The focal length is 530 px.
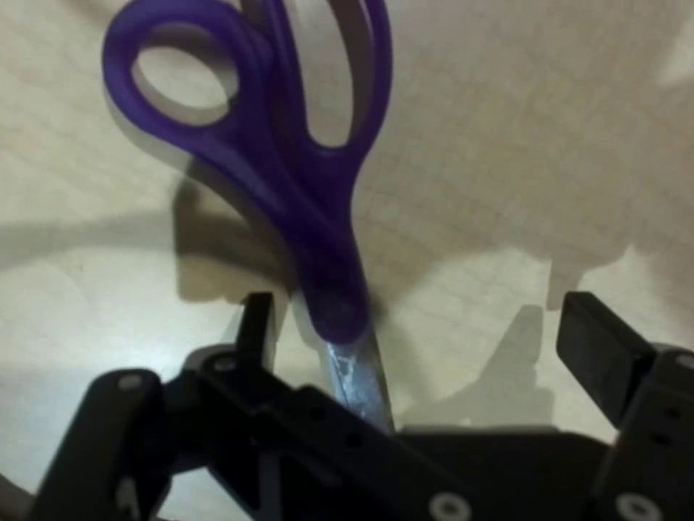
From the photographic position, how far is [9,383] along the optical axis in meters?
0.156

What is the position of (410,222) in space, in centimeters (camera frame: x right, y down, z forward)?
(2.0, -1.2, 16.6)

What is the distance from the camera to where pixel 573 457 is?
0.092 m

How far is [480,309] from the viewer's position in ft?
0.584

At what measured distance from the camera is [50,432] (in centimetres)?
16.2

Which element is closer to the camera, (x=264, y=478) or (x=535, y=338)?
(x=264, y=478)

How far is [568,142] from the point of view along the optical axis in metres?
0.169

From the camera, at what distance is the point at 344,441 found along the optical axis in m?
0.085

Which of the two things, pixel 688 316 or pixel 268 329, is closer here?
pixel 268 329

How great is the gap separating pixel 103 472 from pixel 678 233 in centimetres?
18.6

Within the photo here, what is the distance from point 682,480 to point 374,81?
0.117 meters

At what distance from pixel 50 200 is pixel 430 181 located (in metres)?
0.111

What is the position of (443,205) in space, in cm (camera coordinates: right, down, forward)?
(3.0, -1.7, 16.7)

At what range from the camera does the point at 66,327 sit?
0.508 feet

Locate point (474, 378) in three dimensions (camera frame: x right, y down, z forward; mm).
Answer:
(43, 40, 184)

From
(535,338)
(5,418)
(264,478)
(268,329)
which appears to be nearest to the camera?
(264,478)

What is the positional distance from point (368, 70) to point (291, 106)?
2.5 centimetres

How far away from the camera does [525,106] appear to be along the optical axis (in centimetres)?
16.4

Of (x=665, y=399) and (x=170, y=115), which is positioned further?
(x=170, y=115)

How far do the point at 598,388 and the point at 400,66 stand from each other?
0.104 m

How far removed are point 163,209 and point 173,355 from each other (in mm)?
46

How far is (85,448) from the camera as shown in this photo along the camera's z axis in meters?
0.087

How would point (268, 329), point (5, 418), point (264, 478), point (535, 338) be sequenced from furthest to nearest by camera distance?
1. point (535, 338)
2. point (5, 418)
3. point (268, 329)
4. point (264, 478)
